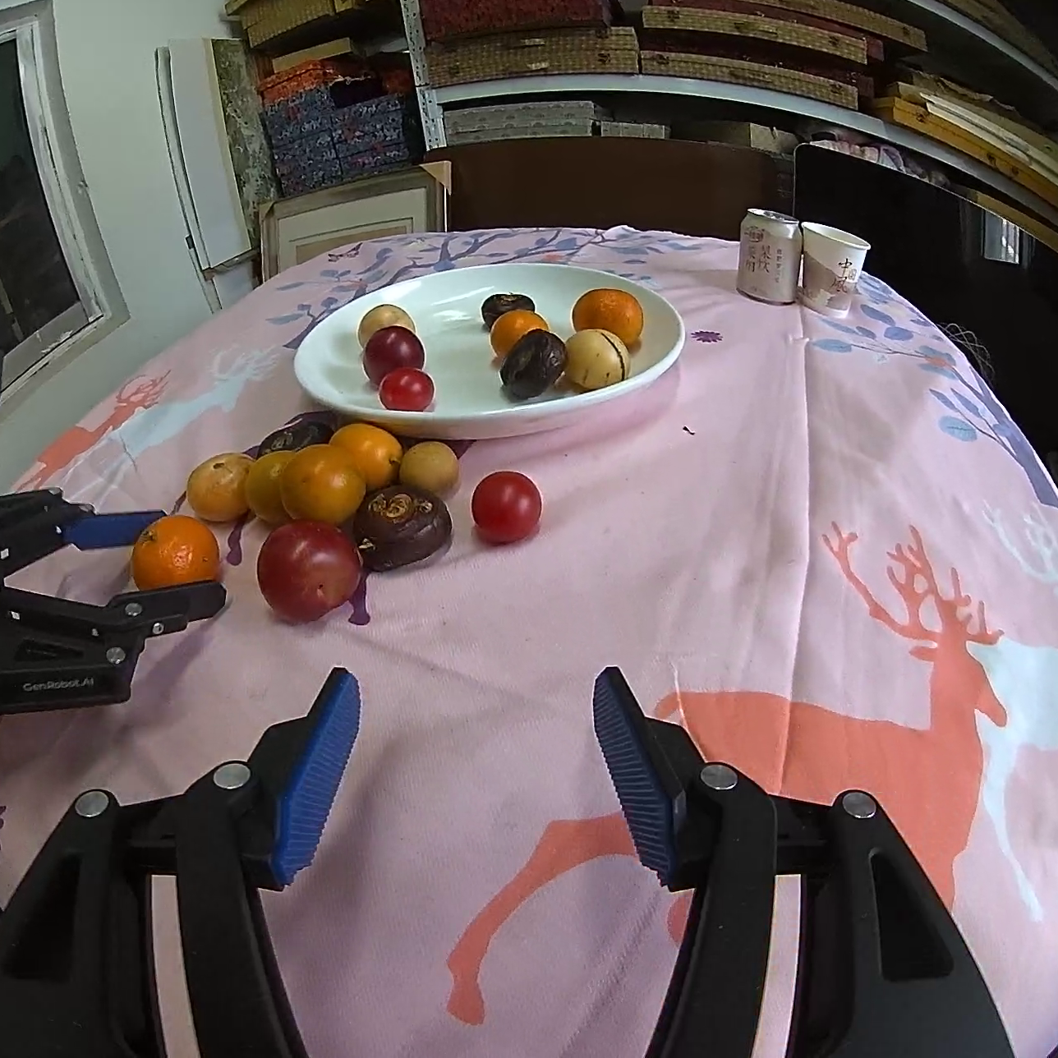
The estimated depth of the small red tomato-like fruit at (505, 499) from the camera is twenty-one centimetres.
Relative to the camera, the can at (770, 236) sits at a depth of thirty-five centimetres.
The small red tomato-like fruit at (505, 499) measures three centimetres across.
